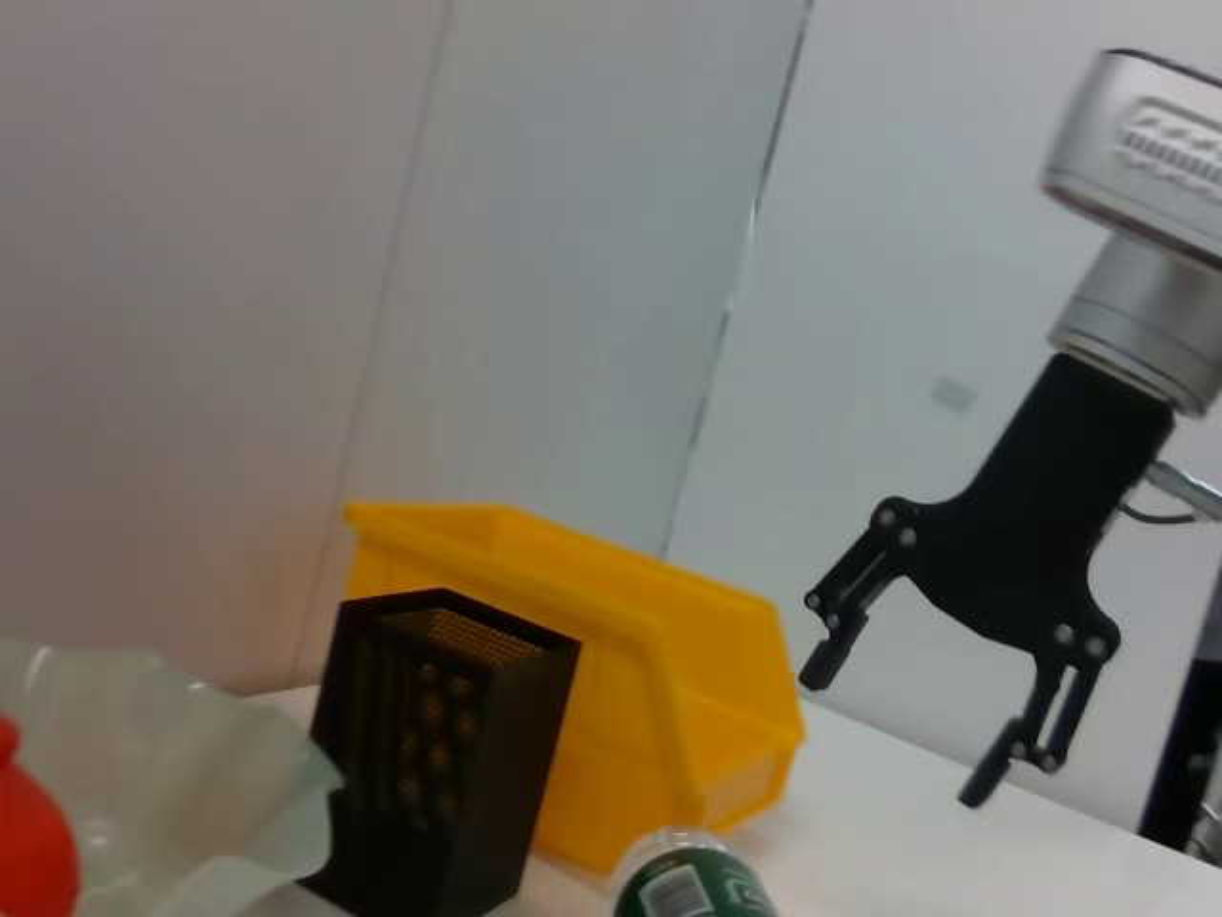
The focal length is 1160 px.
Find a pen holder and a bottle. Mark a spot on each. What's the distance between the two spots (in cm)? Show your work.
Pen holder: at (443, 698), depth: about 41.9 cm
Bottle: at (676, 874), depth: about 41.2 cm
Gap across the image: about 10.3 cm
Depth gap = 41.9 - 41.2 = 0.7 cm
Total distance = sqrt(gap across the image^2 + depth gap^2) = sqrt(10.3^2 + 0.7^2) = 10.3 cm
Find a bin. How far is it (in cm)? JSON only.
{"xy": [680, 734], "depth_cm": 49.1}
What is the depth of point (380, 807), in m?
0.431
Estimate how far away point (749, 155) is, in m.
0.940
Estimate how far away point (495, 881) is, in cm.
46.3
